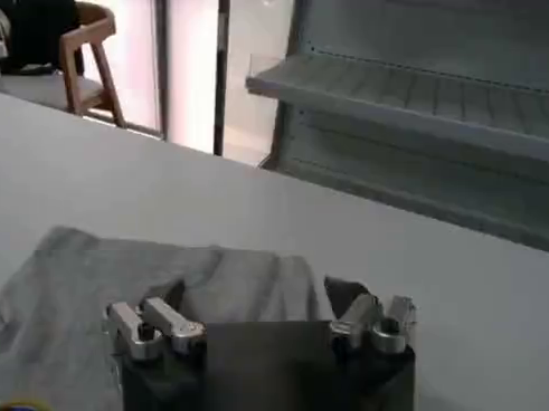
Q1. Say how far pixel (452,362) is from pixel (479,375). Use centimetres. Roughly is fine. Format: JSON
A1. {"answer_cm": 1}

Q2. Guess how far pixel (528,105) is from the lens. Use centimetres. Roughly is fine. Format: JSON
A2. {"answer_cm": 69}

Q3. How far is pixel (167,29) from where the picture was taken? Use centimetres. Roughly is fine. Format: JSON
A3. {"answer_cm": 159}

Q4. the depth at pixel (55,351)? Use centimetres. Roughly is fine. Format: JSON
A4. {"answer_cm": 15}

Q5. Which of these is closer to the viewer: pixel (452,362) or pixel (429,50)? Format: JSON
A5. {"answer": "pixel (452,362)"}

